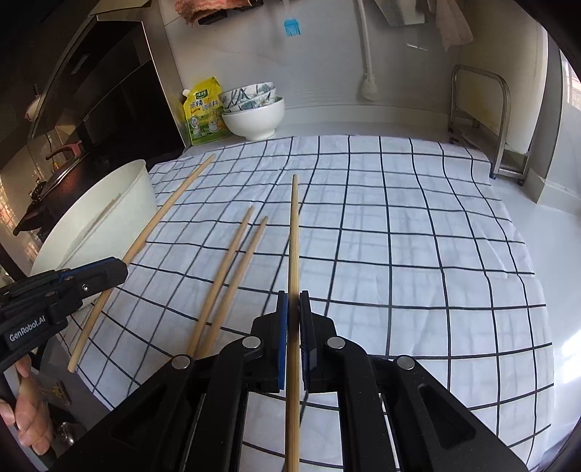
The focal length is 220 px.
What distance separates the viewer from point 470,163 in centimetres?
22.6

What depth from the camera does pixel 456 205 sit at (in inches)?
8.02

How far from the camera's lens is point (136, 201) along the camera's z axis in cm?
22.8

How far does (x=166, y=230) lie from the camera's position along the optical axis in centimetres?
27.0

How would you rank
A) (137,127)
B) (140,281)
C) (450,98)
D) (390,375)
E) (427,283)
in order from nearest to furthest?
(390,375) → (427,283) → (140,281) → (450,98) → (137,127)

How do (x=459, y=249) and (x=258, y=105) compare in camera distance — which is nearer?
(x=459, y=249)

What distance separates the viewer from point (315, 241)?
208 mm

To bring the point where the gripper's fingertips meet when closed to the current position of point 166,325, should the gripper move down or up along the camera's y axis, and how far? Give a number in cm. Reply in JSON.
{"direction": "down", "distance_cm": 3.3}

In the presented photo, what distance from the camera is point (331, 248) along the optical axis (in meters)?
0.20

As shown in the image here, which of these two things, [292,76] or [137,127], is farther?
[137,127]

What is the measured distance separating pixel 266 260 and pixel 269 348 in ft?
0.43

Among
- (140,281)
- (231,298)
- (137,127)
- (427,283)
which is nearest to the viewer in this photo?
(427,283)

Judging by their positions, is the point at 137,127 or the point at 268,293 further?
the point at 137,127

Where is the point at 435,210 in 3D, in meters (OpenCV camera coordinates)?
(0.156, -0.041, 0.204)

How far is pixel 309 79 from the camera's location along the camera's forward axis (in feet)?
1.30

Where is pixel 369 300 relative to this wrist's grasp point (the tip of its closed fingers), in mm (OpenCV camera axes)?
(58, 3, 29)

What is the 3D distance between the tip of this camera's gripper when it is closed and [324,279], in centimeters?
5.7

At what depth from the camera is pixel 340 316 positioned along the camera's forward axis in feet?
0.51

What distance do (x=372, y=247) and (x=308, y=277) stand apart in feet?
0.21

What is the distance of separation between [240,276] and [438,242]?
0.19 meters

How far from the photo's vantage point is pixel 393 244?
189mm

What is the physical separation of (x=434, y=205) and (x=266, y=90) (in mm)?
359

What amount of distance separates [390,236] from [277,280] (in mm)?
112

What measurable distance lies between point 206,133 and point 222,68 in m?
0.18

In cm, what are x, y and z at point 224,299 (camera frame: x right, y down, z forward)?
(-5.7, 4.3, 17.9)

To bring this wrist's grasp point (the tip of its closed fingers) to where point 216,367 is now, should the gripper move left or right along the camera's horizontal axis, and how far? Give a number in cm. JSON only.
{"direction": "left", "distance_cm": 2.6}

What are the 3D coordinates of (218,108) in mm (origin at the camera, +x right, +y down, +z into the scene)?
(-188, -357, 469)
